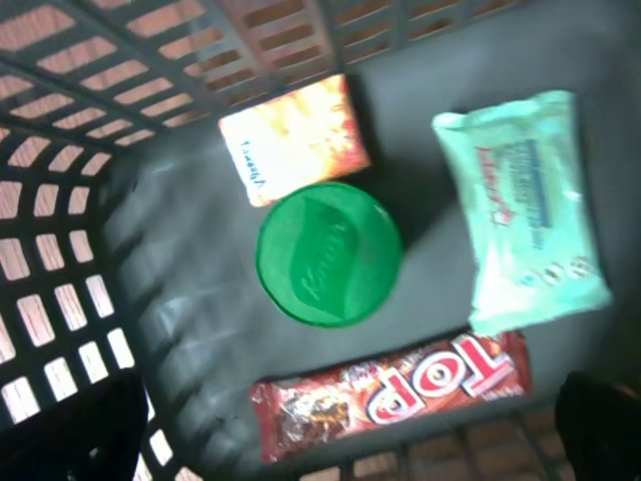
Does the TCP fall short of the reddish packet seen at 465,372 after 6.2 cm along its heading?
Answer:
yes
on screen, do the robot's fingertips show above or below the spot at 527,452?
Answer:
In the picture, the robot's fingertips are above the spot at 527,452.
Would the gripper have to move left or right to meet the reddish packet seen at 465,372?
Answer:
Right!
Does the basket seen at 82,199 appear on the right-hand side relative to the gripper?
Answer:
no
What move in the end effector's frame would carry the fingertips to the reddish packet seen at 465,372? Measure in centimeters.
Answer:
Go 7.2 cm right, 11.6 cm down and 13.1 cm forward.
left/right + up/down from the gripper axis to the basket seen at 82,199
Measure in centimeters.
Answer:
The alignment correction needed for the basket seen at 82,199 in the gripper's own frame is 16.0 cm left and 2.0 cm down.
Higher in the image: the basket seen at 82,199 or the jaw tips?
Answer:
The basket seen at 82,199 is higher in the image.
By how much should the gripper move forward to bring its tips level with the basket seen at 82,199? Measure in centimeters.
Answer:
17.3 cm from the fingertips.
